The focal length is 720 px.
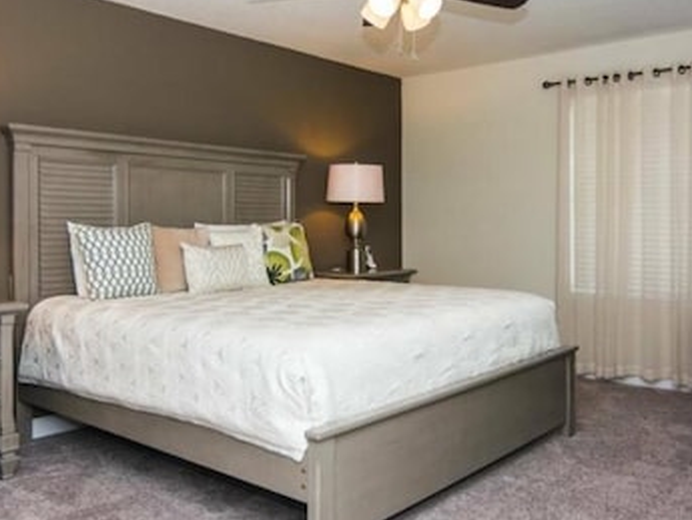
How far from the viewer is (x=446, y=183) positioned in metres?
6.24

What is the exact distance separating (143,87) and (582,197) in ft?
10.7

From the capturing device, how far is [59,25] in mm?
4039

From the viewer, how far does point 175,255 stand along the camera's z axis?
4144 mm

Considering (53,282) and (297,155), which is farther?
(297,155)

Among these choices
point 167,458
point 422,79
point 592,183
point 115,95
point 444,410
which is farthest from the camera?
point 422,79

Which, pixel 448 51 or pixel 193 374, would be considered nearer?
pixel 193 374

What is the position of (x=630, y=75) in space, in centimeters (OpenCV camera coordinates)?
(204, -132, 499)

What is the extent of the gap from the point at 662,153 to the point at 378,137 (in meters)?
2.38

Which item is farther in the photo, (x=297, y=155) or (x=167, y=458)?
(x=297, y=155)

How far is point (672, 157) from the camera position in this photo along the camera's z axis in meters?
4.87

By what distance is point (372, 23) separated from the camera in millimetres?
2920

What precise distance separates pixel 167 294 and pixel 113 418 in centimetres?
81

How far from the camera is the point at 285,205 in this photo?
5281 mm

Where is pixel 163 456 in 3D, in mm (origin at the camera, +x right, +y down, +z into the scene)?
(-892, 954, 3668)

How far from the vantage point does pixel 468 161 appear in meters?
6.07

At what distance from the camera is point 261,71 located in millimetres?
5200

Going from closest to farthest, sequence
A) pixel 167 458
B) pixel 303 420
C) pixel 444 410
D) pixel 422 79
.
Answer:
pixel 303 420, pixel 444 410, pixel 167 458, pixel 422 79

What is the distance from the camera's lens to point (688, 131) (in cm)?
480

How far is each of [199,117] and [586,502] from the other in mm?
3300

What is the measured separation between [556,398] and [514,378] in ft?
1.65

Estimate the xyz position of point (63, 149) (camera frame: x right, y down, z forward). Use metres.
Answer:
(-1.55, -0.61, 3.97)

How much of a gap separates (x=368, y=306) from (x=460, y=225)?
2.98 m
